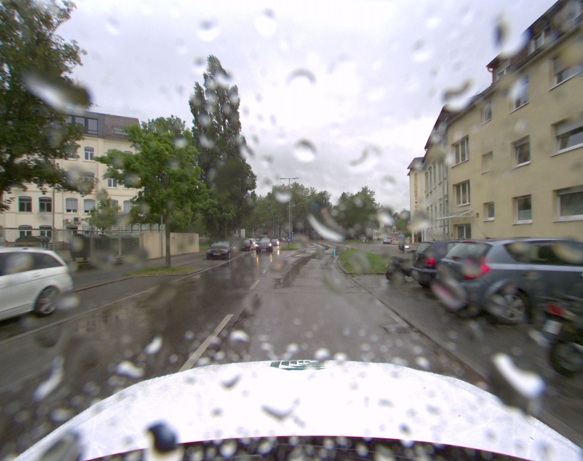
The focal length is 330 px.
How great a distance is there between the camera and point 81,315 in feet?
22.8

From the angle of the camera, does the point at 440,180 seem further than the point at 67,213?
No

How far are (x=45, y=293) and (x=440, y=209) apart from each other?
87.0 ft

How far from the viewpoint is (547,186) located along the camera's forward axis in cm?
1362

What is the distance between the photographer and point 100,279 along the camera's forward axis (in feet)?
40.9

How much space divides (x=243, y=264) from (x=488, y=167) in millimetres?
27262

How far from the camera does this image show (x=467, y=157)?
66.3 feet

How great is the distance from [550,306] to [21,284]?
8.25 metres

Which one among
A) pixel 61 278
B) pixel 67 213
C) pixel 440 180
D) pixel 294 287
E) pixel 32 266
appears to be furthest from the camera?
pixel 67 213

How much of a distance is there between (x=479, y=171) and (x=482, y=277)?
50.9 feet

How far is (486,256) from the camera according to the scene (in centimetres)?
573

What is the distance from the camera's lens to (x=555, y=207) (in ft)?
43.5

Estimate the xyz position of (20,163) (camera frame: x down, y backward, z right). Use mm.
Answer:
(-2753, -14005, -11421)

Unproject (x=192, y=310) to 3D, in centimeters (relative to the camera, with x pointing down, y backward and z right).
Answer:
(169, -706, -213)

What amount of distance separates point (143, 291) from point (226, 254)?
45.4 ft

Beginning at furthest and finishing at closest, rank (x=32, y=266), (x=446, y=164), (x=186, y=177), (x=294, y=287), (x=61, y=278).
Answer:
(x=446, y=164)
(x=186, y=177)
(x=294, y=287)
(x=61, y=278)
(x=32, y=266)

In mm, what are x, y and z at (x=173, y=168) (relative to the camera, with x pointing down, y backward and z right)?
(-2739, -14853, -5260)

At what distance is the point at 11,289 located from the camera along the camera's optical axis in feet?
19.4

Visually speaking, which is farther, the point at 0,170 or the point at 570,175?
the point at 0,170

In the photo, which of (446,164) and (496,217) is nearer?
(496,217)

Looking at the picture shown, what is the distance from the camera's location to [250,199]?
196ft

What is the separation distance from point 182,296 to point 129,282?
4036 millimetres

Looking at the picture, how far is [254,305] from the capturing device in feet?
23.9
